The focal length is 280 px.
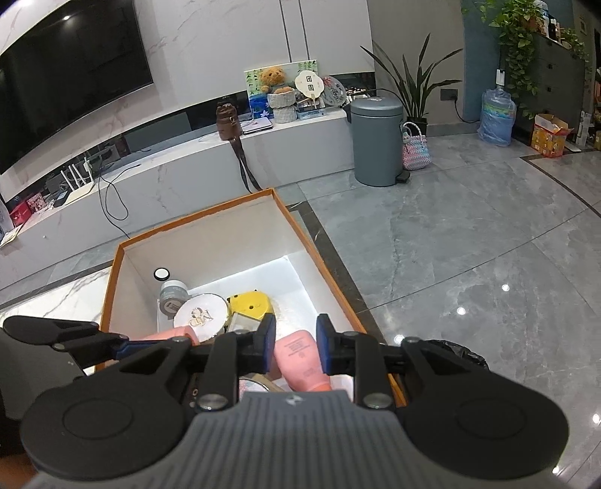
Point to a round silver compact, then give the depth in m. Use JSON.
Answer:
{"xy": [201, 316], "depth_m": 0.319}

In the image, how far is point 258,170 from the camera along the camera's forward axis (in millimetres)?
1349

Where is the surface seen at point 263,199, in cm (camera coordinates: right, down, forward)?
(-4.1, -6.6, 34.6)

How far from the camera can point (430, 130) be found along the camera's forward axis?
5.554ft

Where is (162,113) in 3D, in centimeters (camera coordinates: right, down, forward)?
(-71.9, -75.0, 125.9)

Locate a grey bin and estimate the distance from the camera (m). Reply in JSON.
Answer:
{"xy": [378, 141], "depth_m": 1.152}

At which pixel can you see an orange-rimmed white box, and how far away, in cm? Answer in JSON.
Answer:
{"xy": [117, 271], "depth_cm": 28.5}

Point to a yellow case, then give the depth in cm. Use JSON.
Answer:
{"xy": [250, 303], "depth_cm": 33.5}

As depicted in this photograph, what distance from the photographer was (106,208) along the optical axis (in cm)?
122.2

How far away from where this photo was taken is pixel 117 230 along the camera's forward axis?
1315 millimetres

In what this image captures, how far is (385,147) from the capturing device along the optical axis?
1169 mm

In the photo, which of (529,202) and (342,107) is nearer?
(529,202)

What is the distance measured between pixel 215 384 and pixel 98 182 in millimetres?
1612

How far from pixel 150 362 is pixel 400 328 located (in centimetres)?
77.6

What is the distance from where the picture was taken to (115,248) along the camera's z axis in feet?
4.224

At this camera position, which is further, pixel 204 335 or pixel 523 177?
pixel 523 177

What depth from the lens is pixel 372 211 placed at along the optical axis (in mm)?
1161

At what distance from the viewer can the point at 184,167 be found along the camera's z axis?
4.057 ft

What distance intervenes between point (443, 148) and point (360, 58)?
77.7cm

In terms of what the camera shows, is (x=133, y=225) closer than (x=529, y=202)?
No

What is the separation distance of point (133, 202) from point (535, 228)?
6.335ft

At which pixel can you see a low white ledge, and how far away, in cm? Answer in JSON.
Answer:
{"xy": [188, 165], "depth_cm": 123.7}
